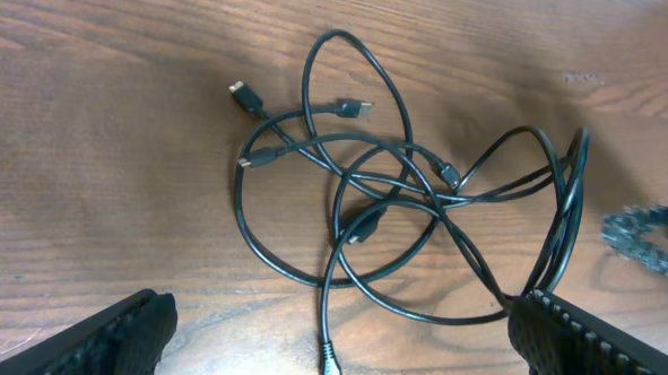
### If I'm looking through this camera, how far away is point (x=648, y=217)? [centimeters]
Looks like 21.2 cm.

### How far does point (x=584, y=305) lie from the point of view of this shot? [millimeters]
It's roughly 386 mm from the lens.

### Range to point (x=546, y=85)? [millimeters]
440 mm from the camera.

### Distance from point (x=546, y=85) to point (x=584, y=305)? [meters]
0.260 m or so.

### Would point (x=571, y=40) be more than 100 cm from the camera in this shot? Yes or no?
No.

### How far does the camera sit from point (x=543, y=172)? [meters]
Somewhere near 0.398 m.

